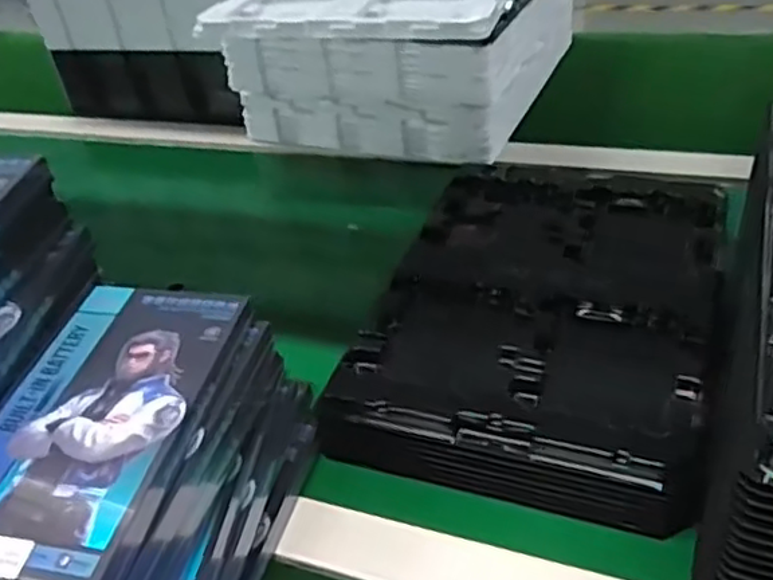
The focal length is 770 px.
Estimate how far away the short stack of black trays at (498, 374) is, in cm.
53.2
